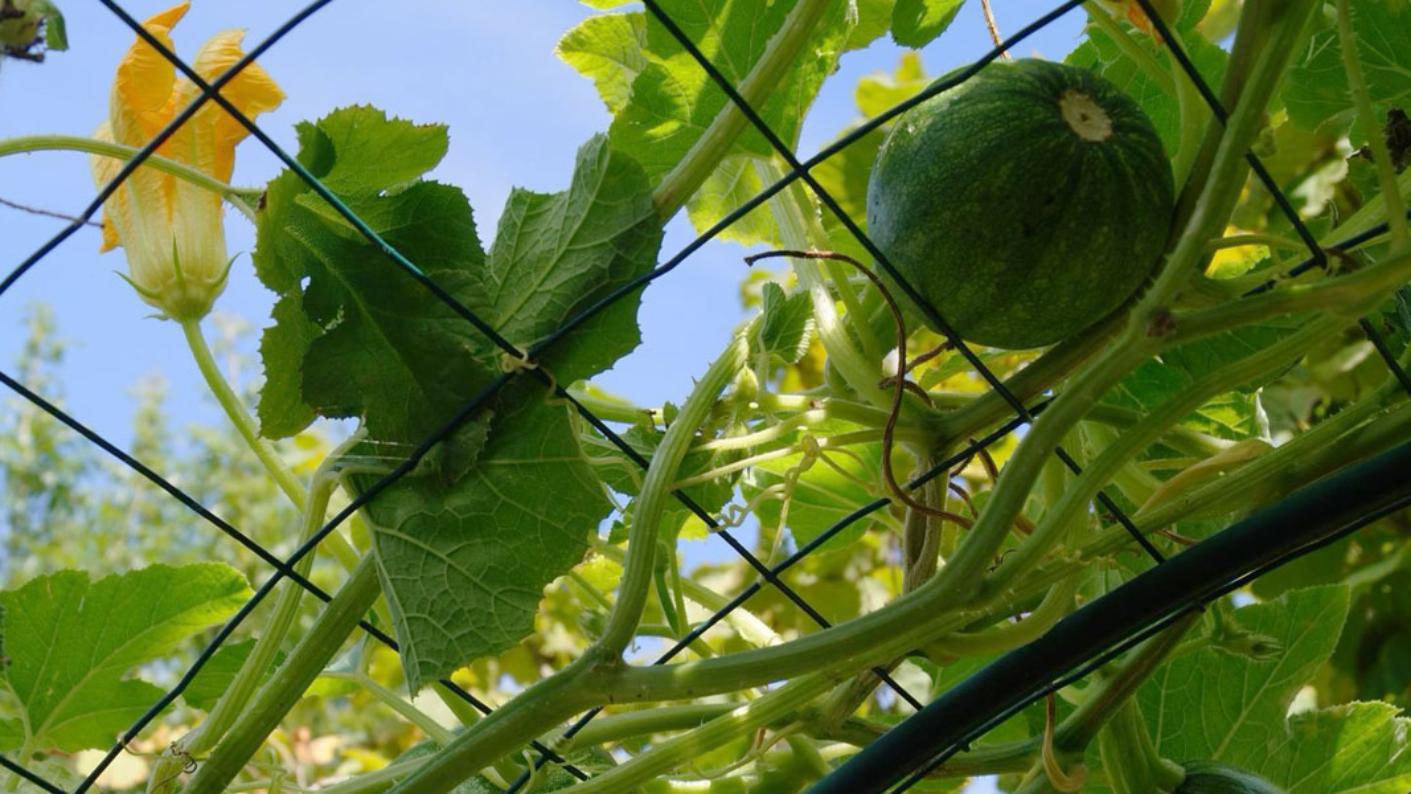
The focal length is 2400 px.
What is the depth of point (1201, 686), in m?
1.133
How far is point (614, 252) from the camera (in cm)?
93.7
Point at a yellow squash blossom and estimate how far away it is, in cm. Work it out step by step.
Location: (156, 196)
Edge pixels: (164, 311), (188, 5)
Span in the image = sqrt((188 - 164)**2 + (311 - 5)**2) = 307 px
True span ~ 13.6 cm
Distance = focal length * true span / span in the image = 2400 * 13.6 / 307 = 106.3 cm
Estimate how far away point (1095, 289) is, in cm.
91.4
